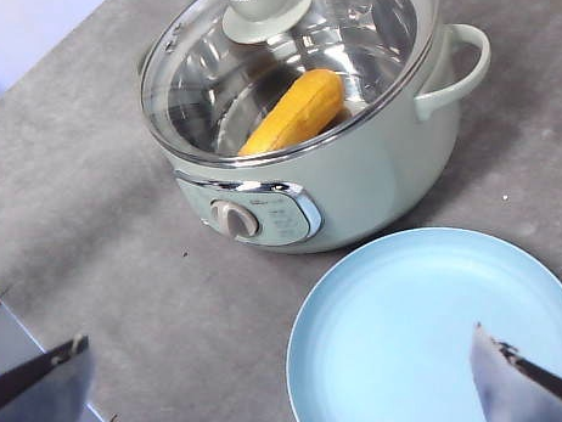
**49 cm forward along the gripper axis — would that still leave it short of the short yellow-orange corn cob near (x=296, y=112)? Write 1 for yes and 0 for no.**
0

